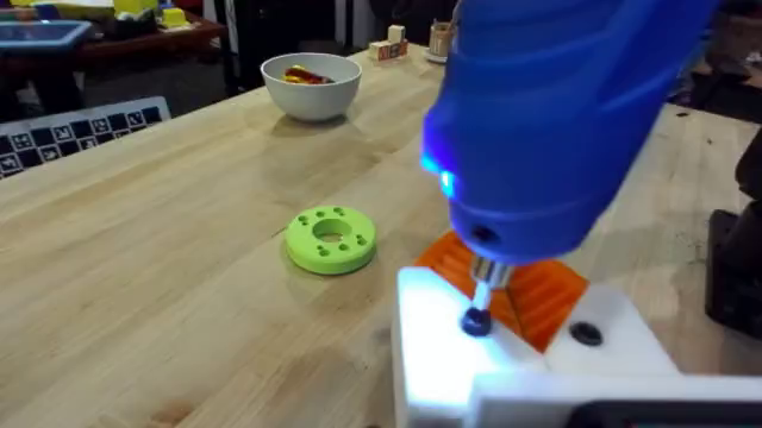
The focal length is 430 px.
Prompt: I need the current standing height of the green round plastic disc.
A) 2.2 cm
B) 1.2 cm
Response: A)

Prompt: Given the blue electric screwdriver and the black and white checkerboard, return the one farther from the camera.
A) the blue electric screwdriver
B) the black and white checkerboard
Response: B)

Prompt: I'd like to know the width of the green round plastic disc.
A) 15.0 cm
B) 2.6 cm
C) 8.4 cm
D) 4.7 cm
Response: C)

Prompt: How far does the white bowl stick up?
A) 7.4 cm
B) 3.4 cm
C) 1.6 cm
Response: A)

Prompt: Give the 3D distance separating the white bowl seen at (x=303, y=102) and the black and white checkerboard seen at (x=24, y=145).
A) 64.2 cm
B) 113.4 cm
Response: B)

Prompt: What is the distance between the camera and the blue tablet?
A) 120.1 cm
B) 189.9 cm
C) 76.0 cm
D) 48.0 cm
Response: A)

